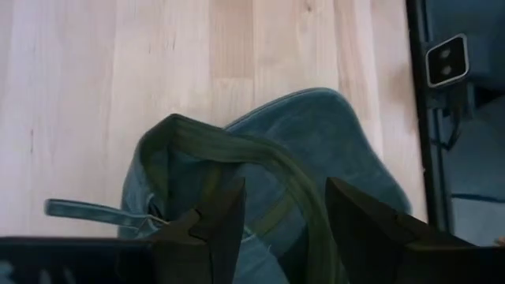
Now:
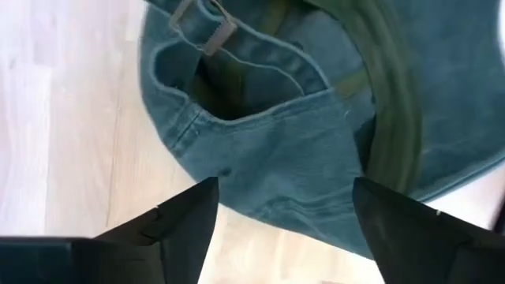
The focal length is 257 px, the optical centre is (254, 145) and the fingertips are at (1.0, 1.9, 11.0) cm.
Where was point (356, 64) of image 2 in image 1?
[281, 192]
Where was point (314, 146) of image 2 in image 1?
[254, 275]
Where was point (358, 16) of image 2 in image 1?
[274, 161]
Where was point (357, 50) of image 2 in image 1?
[280, 181]
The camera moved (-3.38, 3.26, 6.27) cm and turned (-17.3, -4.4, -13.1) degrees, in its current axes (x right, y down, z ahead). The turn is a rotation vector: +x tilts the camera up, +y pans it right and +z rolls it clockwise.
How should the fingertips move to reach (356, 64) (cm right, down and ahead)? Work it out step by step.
In image 1: (281, 192)
Lens distortion: small
Without the rotation = (281, 192) rotated by (17.3, 4.4, 13.1) degrees = (298, 122)
Shift in x = 298 - 356 = -58 px
Pixels from centre = 298 - 254 = 44 px
Depth = (focal length * move right - pixels from centre * move ahead) / shift = (257 * (-3.38) - 44 * 6.27) / (-58) = (-868.66 - 275.88) / (-58) = -1144.54 / (-58) = 19.7 cm
Right of the camera = (x - centre x) * depth / focal length = (356 - 254) * 19.7 / 257 = 7.8 cm
Down from the camera = (y - centre y) * depth / focal length = (64 - 145) * 19.7 / 257 = -6.2 cm
From the fingertips = (right, down, depth) - fingertips = (7.8, -6.2, 19.7) - (1.0, 1.9, 11.0) = (6.8, -8.1, 8.7) cm
Would closing now pinch that exact spot? no
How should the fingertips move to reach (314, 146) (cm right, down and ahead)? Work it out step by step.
In image 1: (254, 275)
Lens distortion: small
Without the rotation = (254, 275) rotated by (17.3, 4.4, 13.1) degrees = (254, 188)
Shift in x = 254 - 314 = -60 px
Pixels from centre = 254 - 254 = 0 px
Depth = (focal length * move right - pixels from centre * move ahead) / shift = (257 * (-3.38) - 0 * 6.27) / (-60) = (-868.66 - 0) / (-60) = -868.66 / (-60) = 14.5 cm
Right of the camera = (x - centre x) * depth / focal length = (314 - 254) * 14.5 / 257 = 3.4 cm
Down from the camera = (y - centre y) * depth / focal length = (146 - 145) * 14.5 / 257 = 0.1 cm
From the fingertips = (right, down, depth) - fingertips = (3.4, 0.1, 14.5) - (1.0, 1.9, 11.0) = (2.4, -1.8, 3.5) cm
Would closing now pinch that exact spot? no
